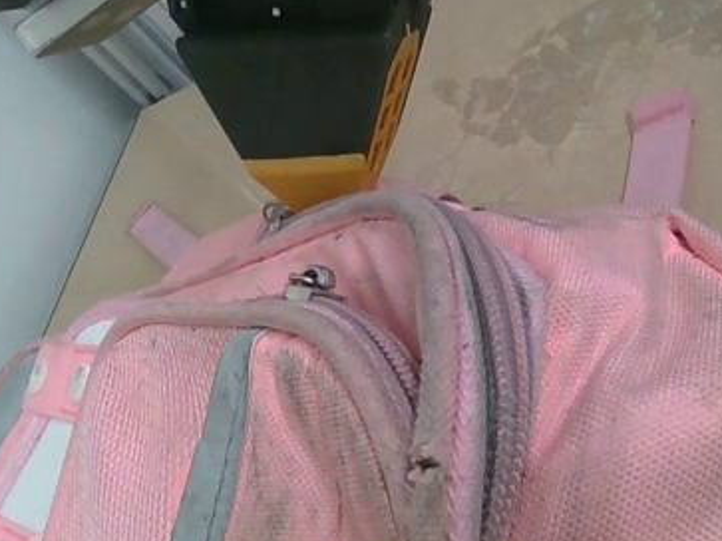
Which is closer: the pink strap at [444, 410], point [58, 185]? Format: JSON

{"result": "pink strap at [444, 410]"}

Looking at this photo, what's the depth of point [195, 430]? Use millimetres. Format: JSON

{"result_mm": 136}

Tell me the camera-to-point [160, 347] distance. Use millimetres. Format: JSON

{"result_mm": 147}

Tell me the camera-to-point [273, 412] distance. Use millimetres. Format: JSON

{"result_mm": 119}

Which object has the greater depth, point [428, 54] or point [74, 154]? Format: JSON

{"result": "point [74, 154]"}

